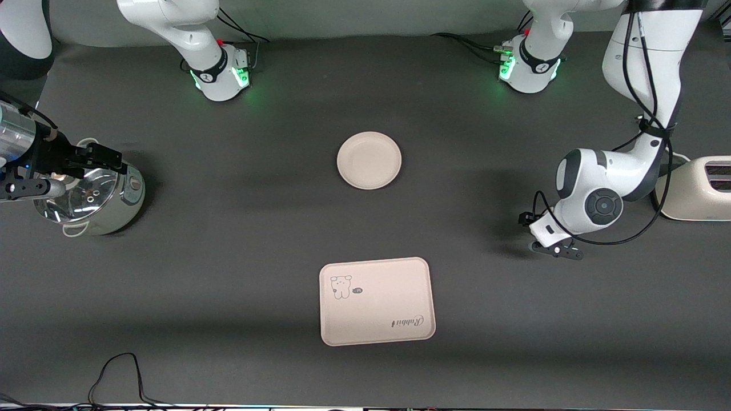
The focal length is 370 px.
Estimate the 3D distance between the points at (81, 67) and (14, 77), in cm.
111.6
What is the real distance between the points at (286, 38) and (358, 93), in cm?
36.8
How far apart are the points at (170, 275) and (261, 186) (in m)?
0.362
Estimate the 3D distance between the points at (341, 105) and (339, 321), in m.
0.683
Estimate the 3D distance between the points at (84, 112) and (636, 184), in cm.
162.2
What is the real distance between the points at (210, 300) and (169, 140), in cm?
55.9
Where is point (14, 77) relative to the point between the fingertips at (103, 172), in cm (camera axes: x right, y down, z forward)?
7.3, -9.5, -26.1
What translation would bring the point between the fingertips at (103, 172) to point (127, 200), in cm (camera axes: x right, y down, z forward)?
-16.8, 5.1, 33.7
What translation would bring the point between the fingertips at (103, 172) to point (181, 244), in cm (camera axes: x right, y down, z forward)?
-2.7, 18.0, 36.6
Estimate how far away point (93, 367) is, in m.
0.989
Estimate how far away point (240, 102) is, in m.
1.264
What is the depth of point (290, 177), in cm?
115.7
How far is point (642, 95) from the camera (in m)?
0.646
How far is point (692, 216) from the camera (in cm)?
100.9
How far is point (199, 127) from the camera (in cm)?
123.5
